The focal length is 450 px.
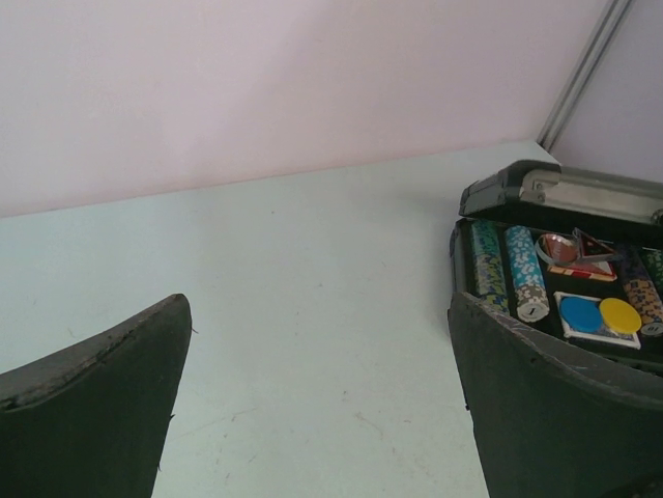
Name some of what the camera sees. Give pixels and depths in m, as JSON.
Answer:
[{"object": "red triangle", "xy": [592, 246], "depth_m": 0.640}]

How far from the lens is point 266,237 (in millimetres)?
668

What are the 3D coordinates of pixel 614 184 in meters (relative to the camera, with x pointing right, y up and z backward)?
(0.301, 0.069, -0.476)

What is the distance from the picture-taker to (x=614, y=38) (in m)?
0.800

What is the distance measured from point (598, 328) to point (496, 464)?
521 mm

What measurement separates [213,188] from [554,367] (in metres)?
0.699

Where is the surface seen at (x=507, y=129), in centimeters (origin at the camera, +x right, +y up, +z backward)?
(35.5, 24.3, -90.7)

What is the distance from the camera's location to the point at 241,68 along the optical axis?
2.031 ft

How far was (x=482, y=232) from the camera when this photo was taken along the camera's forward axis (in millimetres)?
638

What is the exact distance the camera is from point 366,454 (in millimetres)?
469

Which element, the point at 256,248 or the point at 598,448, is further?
the point at 256,248

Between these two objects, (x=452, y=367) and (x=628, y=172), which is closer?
(x=452, y=367)

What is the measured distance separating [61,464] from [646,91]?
0.960 meters

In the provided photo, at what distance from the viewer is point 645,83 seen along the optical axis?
766mm

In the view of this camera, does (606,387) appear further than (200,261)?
No

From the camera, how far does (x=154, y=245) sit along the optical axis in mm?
632

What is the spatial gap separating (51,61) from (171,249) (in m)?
0.272

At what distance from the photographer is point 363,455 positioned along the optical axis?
468 millimetres
